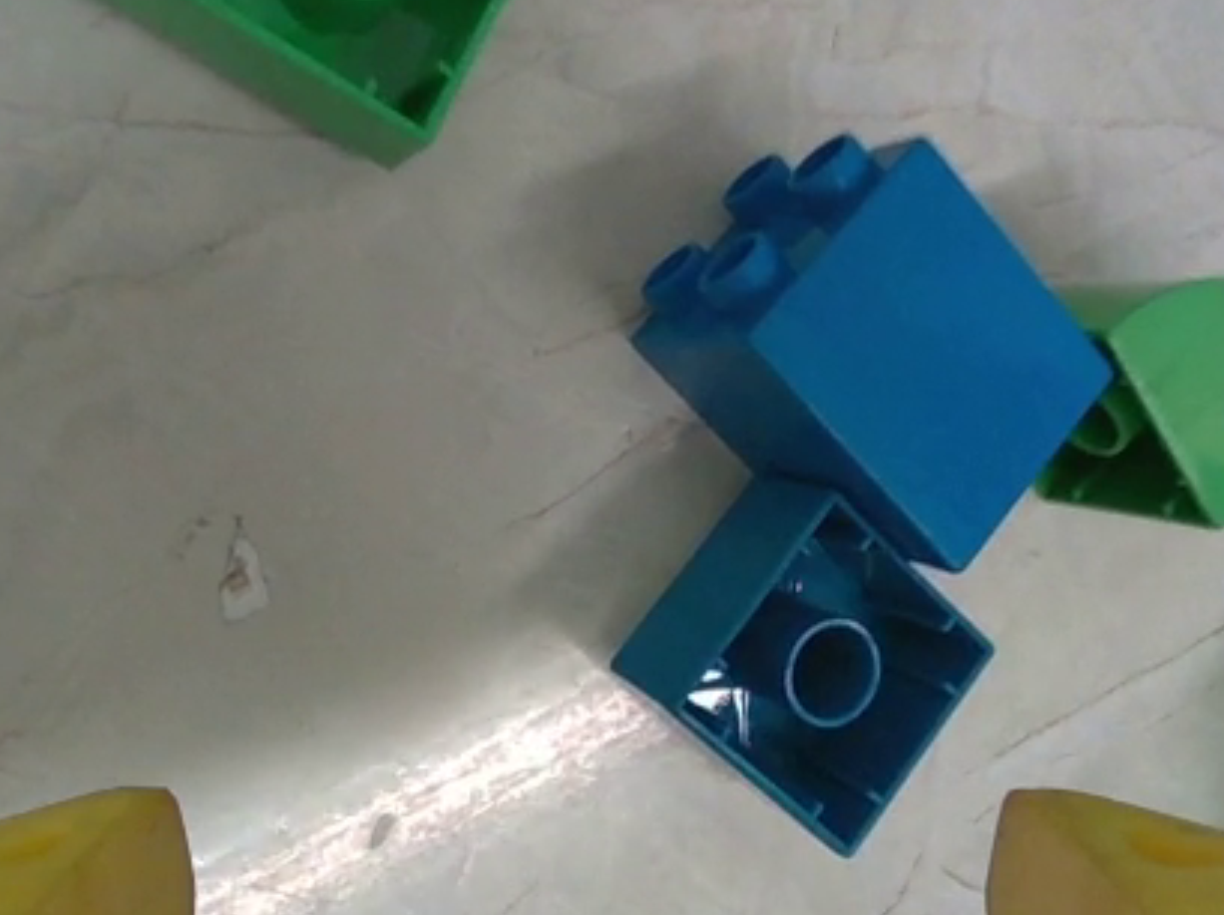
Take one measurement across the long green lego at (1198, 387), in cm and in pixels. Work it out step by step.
Physical size: about 3.1 cm
Endpoints: (1181, 522), (1212, 279)
Size in pixels = sqrt((1212 - 1181)^2 + (522 - 279)^2) = 245 px
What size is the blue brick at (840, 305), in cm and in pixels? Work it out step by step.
Physical size: about 5.0 cm
Endpoints: (727, 192), (1025, 490)
Size in pixels = sqrt((1025 - 727)^2 + (490 - 192)^2) = 421 px
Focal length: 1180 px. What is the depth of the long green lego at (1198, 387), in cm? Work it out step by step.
Depth = focal length * physical size / size in pixels = 1180 * 3.1 / 245 = 14.9 cm
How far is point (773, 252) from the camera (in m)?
0.13
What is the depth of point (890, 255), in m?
0.13
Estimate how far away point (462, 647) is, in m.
0.14
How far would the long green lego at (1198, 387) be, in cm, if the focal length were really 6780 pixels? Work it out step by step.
Depth = focal length * physical size / size in pixels = 6780 * 3.1 / 245 = 85.8 cm
